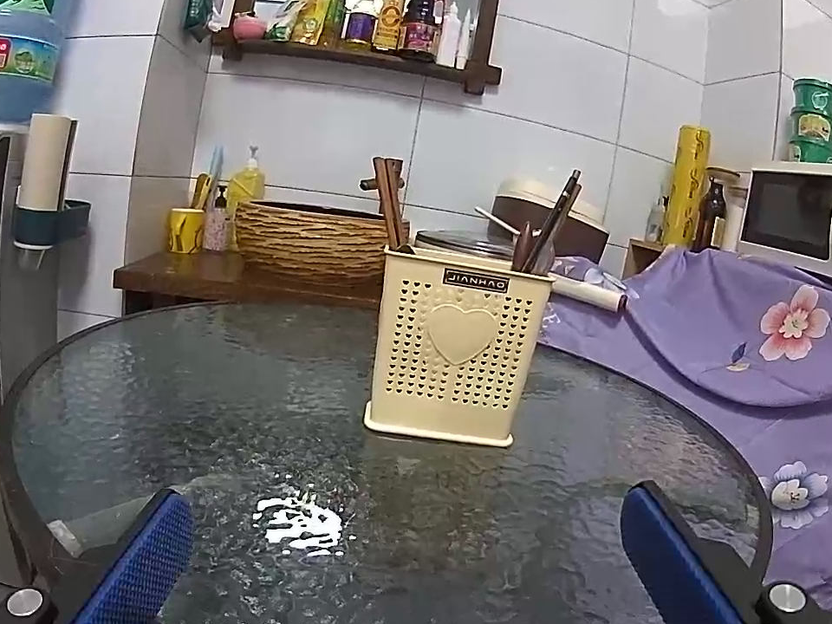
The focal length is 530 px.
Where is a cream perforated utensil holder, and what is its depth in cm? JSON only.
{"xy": [460, 321], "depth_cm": 43.1}
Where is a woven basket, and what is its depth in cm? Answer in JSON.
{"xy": [296, 239], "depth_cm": 98.5}
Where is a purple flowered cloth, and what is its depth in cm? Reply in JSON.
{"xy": [822, 388], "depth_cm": 67.4}
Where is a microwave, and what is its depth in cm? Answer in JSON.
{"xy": [822, 220], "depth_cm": 85.0}
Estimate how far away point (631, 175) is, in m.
1.453
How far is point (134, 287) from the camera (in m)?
0.931
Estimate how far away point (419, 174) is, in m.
1.392
